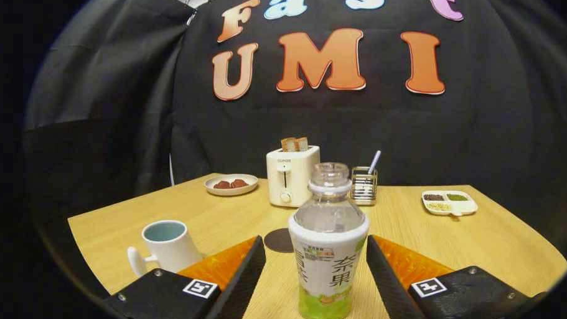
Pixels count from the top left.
The camera depth at the upright bottle located at x=327, y=247 is 11.3 centimeters.
For pixel x=246, y=22 versus pixel x=333, y=232, closer to the camera is pixel x=333, y=232.
Seen from the camera, pixel x=332, y=61 lies at a depth of 64.2 centimeters.
The z-distance from the camera to pixel x=485, y=97 is 41.6 centimeters.
Pixel x=324, y=57 lies at roughly 65.1 centimeters from the camera.
